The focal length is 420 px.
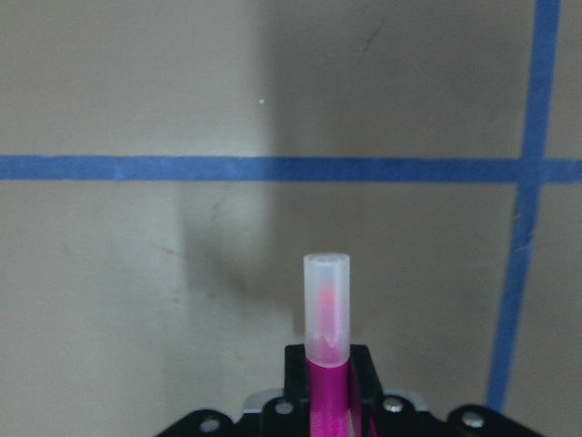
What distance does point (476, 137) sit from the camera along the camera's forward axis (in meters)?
0.175

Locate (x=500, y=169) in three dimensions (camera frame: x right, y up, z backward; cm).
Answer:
(8.8, 2.1, -17.8)

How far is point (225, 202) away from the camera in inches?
6.94

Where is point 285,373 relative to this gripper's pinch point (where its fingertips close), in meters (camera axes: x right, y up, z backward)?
(-0.015, 0.009, 0.028)

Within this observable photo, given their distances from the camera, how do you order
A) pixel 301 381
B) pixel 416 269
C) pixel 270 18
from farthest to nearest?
1. pixel 416 269
2. pixel 270 18
3. pixel 301 381

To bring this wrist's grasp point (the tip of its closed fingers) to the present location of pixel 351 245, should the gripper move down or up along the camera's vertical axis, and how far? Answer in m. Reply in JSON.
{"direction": "up", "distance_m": 0.047}

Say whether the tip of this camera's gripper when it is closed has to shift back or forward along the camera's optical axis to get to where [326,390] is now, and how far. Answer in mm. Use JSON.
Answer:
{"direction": "back", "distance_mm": 29}

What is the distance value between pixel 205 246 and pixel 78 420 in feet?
0.333

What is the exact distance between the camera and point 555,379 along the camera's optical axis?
7.81 inches

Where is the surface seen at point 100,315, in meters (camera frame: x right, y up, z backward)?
(-0.084, -0.041, -0.183)

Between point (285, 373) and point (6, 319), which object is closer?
point (285, 373)

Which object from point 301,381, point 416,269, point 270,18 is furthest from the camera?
point 416,269

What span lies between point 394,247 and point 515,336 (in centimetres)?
7.2

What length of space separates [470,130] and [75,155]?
0.531 ft

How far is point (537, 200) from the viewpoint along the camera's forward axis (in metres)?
0.182

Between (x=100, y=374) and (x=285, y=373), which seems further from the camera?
(x=100, y=374)

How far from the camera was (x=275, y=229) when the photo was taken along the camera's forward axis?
179 mm

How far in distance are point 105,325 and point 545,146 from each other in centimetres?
20.3

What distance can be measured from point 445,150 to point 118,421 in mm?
188

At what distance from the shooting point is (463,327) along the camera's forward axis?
0.191 m

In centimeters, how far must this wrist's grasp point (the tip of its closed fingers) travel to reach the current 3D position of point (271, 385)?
4.3

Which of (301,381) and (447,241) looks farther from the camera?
(447,241)

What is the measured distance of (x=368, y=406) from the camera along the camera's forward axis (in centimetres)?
11.2

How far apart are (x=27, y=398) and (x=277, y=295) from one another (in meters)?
0.122

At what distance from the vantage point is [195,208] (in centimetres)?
17.6

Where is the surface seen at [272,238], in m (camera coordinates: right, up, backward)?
(-0.009, -0.008, -0.180)

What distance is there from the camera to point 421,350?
193 millimetres
